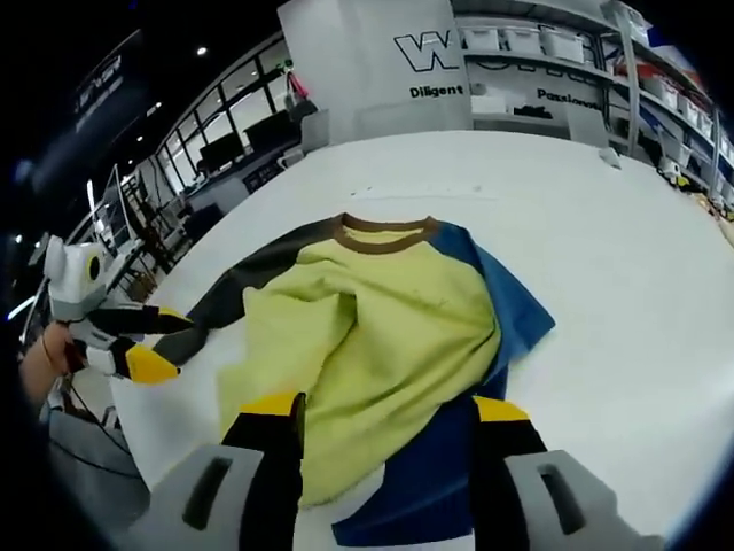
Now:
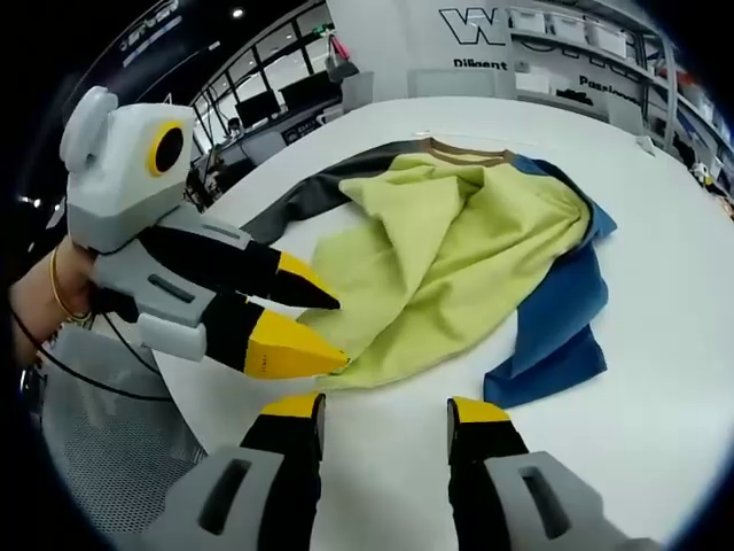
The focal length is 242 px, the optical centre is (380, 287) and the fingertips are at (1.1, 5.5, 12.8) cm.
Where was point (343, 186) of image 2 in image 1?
[244, 295]
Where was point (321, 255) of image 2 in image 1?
[222, 386]
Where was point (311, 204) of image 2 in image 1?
[229, 307]
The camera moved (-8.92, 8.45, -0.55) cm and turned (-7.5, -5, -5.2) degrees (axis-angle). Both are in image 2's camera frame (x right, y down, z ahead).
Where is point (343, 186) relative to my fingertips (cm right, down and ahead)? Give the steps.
Match in image 1: (244, 295)
Lens distortion: too large to triangulate
Depth by eye: about 26.1 cm
Right of the camera: about -4.3 cm
Down from the camera: about -11.8 cm
Offset = (right, down, depth) - fingertips = (-4.3, -11.8, 26.1) - (1.1, 5.5, 12.8) = (-5.4, -17.3, 13.3) cm
Is that point where the fingertips would close? no
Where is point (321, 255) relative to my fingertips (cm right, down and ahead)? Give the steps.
Match in image 1: (222, 386)
Lens distortion: too large to triangulate
Depth by eye: about 20.6 cm
Right of the camera: about -5.2 cm
Down from the camera: about -2.8 cm
Offset = (right, down, depth) - fingertips = (-5.2, -2.8, 20.6) - (1.1, 5.5, 12.8) = (-6.3, -8.3, 7.8) cm
Is that point where the fingertips would close? no
